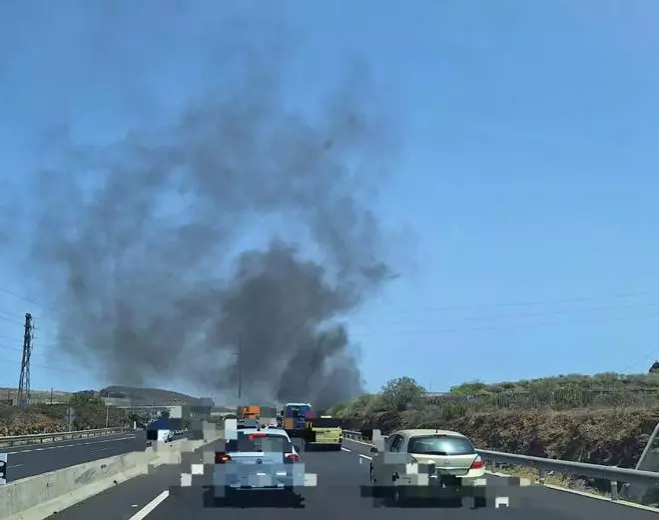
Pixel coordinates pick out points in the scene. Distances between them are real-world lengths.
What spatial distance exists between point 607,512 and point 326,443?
112 feet

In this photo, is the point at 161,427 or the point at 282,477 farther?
the point at 161,427

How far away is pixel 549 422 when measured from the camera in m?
39.0

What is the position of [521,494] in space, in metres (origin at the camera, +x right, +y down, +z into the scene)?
(4.37, 5.34, 18.23)

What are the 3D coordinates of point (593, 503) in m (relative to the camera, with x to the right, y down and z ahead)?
(5.57, 5.14, 16.89)

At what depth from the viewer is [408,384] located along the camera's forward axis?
75.9 meters

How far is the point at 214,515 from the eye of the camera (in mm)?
14930

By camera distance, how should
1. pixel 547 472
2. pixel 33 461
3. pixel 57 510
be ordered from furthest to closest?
1. pixel 33 461
2. pixel 547 472
3. pixel 57 510

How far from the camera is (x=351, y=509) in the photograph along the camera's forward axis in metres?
15.9

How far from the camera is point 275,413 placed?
78312 millimetres

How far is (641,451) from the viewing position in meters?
27.8

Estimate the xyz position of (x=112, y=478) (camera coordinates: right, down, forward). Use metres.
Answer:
(-6.13, 6.18, 22.62)

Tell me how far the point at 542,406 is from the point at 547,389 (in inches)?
424

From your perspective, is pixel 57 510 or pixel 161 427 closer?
pixel 57 510

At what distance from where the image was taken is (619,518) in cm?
1448

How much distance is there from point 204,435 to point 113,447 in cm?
601

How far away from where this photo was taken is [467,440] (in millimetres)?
17656

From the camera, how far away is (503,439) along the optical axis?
42.1 meters

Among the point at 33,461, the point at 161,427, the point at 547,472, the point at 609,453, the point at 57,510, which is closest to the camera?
the point at 57,510

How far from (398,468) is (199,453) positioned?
2533 cm

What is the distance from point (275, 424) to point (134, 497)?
43541mm

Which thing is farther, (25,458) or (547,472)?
(25,458)

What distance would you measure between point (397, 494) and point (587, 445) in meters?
17.3
